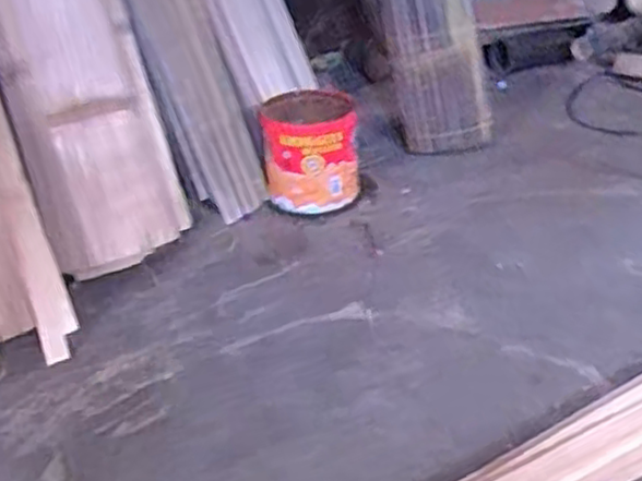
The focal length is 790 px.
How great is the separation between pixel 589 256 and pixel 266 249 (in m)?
0.49

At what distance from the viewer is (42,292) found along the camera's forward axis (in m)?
1.09

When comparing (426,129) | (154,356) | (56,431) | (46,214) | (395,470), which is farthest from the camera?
(426,129)

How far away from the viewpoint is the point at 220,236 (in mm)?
1260

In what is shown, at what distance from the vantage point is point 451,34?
1391 mm

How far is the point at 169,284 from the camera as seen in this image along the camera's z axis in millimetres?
1142

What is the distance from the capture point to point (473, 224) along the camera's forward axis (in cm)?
126.6

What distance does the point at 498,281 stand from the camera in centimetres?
111.3

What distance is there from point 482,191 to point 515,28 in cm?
56.7

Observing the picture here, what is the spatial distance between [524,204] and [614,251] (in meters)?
0.20

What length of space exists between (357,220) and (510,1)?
2.396 feet

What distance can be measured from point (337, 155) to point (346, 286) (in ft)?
0.83

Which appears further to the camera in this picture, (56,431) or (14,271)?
(14,271)

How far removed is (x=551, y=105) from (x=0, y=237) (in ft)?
3.77

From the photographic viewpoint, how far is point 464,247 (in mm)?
1196

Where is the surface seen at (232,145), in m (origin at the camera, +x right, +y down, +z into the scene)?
(-0.152, -0.163, 1.371)

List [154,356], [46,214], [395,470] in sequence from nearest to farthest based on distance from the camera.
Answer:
[395,470] < [154,356] < [46,214]

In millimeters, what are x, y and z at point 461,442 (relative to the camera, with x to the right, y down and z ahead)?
(149, 215, 836)

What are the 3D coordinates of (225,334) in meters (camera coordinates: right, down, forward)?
(-0.124, 0.123, 1.042)

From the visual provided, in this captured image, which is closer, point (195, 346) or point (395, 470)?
point (395, 470)

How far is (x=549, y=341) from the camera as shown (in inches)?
39.00

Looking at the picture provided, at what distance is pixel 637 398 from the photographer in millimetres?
848

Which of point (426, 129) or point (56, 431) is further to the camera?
point (426, 129)
